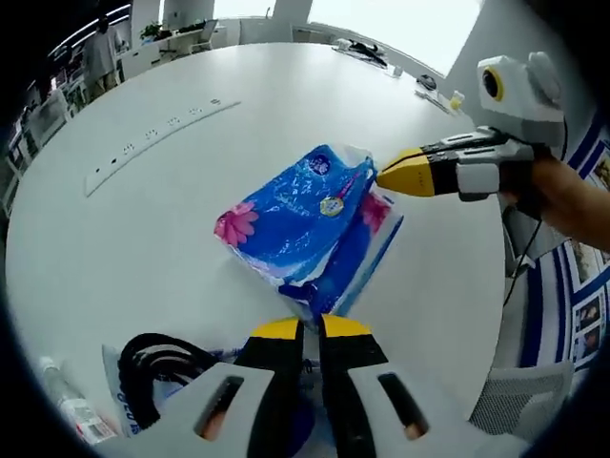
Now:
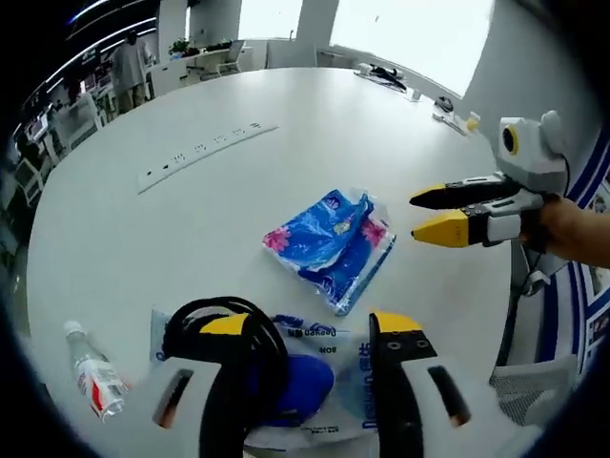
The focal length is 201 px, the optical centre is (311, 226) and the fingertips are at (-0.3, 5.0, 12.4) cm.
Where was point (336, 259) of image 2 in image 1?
[327, 261]
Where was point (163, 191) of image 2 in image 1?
[112, 188]
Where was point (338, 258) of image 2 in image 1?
[329, 259]
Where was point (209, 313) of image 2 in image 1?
[159, 349]
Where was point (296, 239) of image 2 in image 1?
[266, 223]
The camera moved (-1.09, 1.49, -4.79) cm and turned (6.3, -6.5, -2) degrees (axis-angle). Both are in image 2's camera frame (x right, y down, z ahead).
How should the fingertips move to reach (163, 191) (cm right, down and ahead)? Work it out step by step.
In image 1: (112, 188)
Lens distortion: too large to triangulate
Depth by eye ≈ 23.2 cm
Right of the camera ≈ -21.6 cm
Down from the camera ≈ -5.1 cm
Offset = (right, down, depth) − fingertips = (-21.6, -5.1, 23.2) − (-0.3, 5.0, 12.4) = (-21.3, -10.1, 10.8) cm
Would the fingertips close on that exact spot? no
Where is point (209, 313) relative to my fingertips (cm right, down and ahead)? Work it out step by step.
In image 1: (159, 349)
Lens distortion: too large to triangulate
Depth by eye ≈ 15.0 cm
Right of the camera ≈ -9.1 cm
Down from the camera ≈ 7.7 cm
Offset = (right, down, depth) − fingertips = (-9.1, 7.7, 15.0) − (-0.3, 5.0, 12.4) = (-8.8, 2.7, 2.6) cm
Would the fingertips close on that exact spot? no
